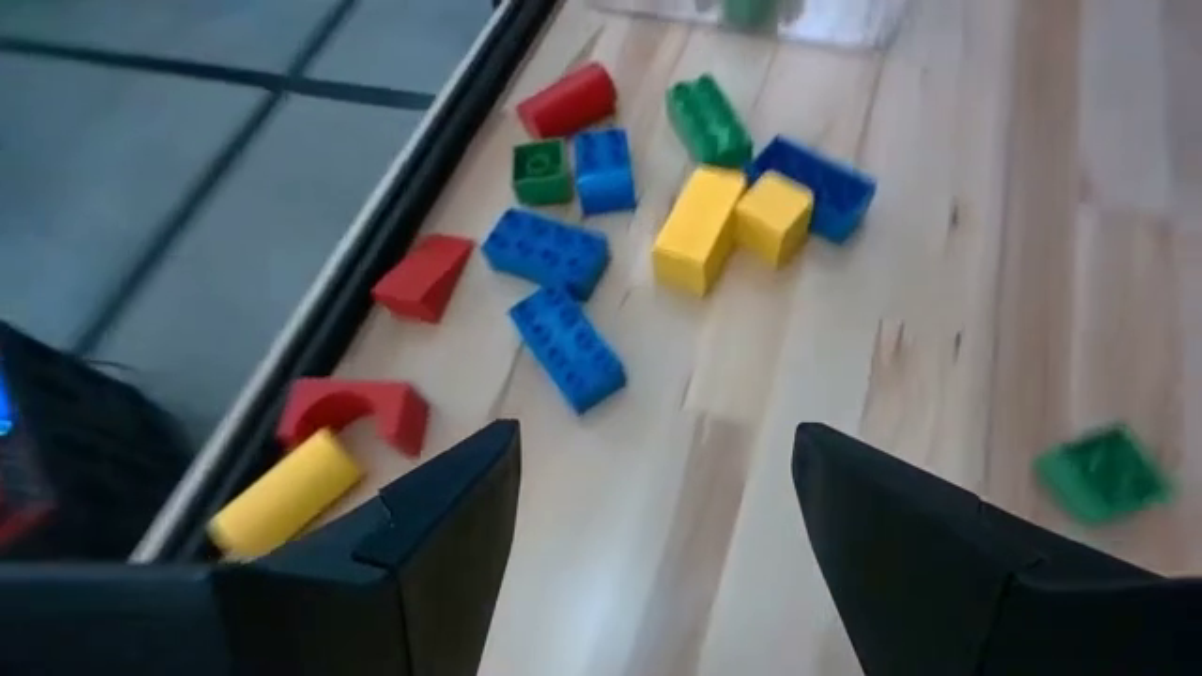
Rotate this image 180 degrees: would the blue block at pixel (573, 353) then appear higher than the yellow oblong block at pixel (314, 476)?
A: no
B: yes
A
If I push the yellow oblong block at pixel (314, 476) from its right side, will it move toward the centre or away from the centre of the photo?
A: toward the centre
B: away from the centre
B
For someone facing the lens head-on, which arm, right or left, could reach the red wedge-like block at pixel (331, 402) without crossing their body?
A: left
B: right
B
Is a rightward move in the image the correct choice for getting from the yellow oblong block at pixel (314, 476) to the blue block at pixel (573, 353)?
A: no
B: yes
B
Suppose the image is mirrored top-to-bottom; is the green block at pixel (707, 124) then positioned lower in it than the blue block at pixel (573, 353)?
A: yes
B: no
A
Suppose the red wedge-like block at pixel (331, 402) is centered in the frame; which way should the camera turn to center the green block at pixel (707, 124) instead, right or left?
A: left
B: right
B
